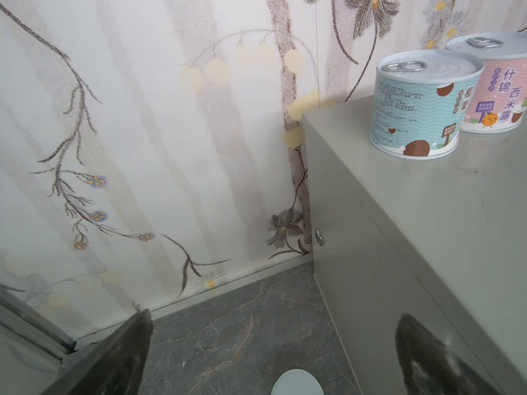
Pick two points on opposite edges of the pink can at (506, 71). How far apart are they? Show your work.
Actual size ≈ 8.8 cm
Edge pixels: (499, 32), (517, 126)
Apparent size = √((517 - 499)² + (126 - 32)²) = 96 px
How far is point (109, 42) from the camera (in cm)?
29.7
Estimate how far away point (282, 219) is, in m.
0.535
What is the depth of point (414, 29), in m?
0.410
